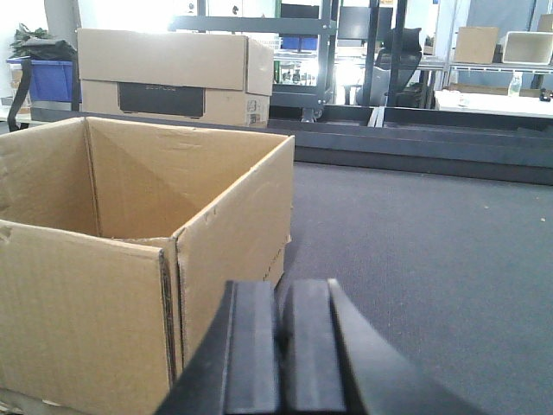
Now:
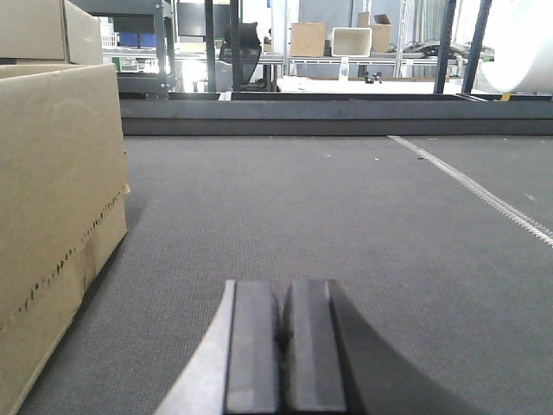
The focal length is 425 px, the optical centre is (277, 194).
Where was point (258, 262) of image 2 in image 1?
[401, 333]
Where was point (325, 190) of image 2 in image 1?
[477, 254]
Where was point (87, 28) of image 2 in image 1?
[263, 59]
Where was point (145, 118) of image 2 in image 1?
[303, 146]
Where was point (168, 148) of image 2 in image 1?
[321, 178]
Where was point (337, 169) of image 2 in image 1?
[494, 228]
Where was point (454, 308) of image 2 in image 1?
out of view
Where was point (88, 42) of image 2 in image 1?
[262, 71]
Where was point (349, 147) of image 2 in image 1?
[511, 197]
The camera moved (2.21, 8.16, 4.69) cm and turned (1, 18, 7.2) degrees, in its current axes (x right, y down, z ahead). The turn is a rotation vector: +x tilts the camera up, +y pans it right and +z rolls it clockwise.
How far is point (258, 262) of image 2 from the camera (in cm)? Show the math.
Match in image 1: (401, 333)
Lens distortion: small
Corrected for the turn = (401, 333) rotated by (-1, -18, -7.2) degrees = (281, 327)
Parallax in y = 327 - 262 = 65 px
Pixels from centre = 327 - 194 = 133 px
Depth = (focal length * move down - pixels from centre * move ahead) / parallax = (425 * 8.16 - 133 * 4.69) / 65 = (3468 - 623.77) / 65 = 2844.23 / 65 = 43.8 cm
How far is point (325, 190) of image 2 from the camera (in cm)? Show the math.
Match in image 1: (477, 254)
Lens distortion: small
Corrected for the turn = (477, 254) rotated by (-1, -18, -7.2) degrees = (337, 240)
Parallax in y = 240 - 190 = 50 px
Pixels from centre = 240 - 194 = 46 px
Depth = (focal length * move down - pixels from centre * move ahead) / parallax = (425 * 8.16 - 46 * 4.69) / 50 = (3468 - 215.74) / 50 = 3252.26 / 50 = 65.0 cm
